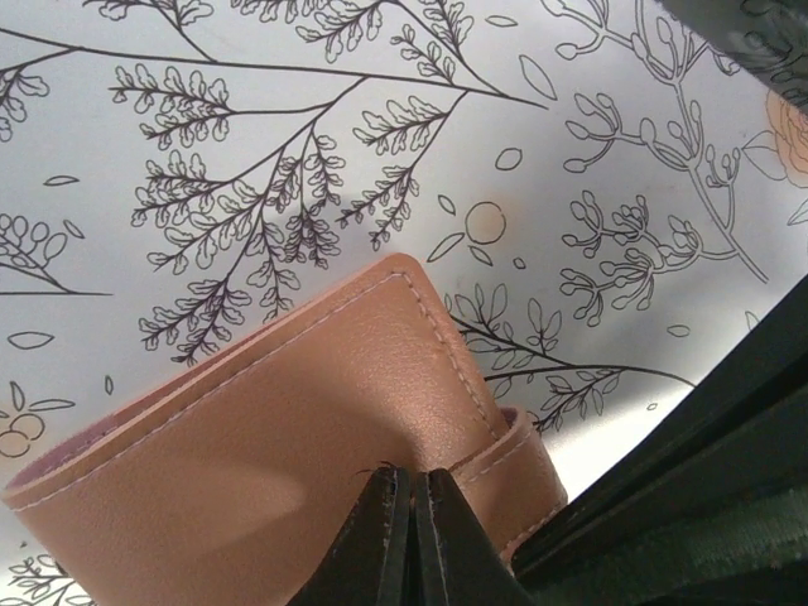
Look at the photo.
To grasp the tan-brown holder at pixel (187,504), the jaws have to slide left.
